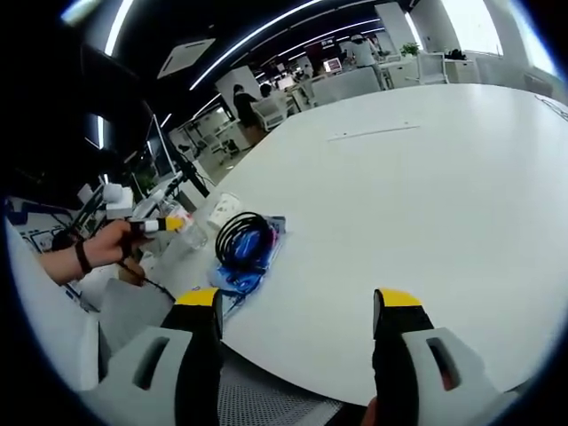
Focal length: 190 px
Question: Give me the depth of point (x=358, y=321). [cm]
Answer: 16.3 cm

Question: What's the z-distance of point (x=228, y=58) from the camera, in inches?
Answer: 137.2 in

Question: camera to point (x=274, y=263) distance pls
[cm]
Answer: 28.4 cm

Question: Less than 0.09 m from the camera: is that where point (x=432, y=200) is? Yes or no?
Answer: no

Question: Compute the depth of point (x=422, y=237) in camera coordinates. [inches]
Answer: 7.7 in

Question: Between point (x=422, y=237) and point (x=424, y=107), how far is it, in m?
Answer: 0.548 m

